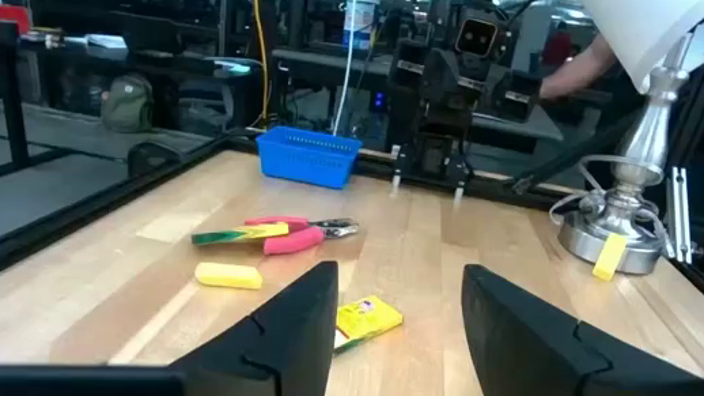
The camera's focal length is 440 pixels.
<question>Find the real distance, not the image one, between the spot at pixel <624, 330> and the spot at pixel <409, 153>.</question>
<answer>Taking depth into account, the spot at pixel <624, 330> and the spot at pixel <409, 153> are 45.1 centimetres apart.</answer>
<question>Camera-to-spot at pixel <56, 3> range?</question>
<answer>The depth of the spot at pixel <56, 3> is 322.9 centimetres.</answer>
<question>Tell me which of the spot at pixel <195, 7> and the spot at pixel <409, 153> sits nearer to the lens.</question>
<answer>Between the spot at pixel <195, 7> and the spot at pixel <409, 153>, the one more in the foreground is the spot at pixel <409, 153>.</answer>
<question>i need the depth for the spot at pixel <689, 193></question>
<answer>In camera coordinates, the spot at pixel <689, 193> has a depth of 72.0 centimetres.</answer>
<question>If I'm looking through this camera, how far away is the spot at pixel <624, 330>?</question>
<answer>The estimated depth of the spot at pixel <624, 330> from the camera is 43.1 centimetres.</answer>
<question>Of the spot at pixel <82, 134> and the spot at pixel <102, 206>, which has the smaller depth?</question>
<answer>Measured from the camera, the closer of the spot at pixel <82, 134> and the spot at pixel <102, 206> is the spot at pixel <102, 206>.</answer>
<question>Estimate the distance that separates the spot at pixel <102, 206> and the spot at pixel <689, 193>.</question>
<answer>Going straight from the spot at pixel <102, 206> to the spot at pixel <689, 193> covers 87.3 centimetres.</answer>
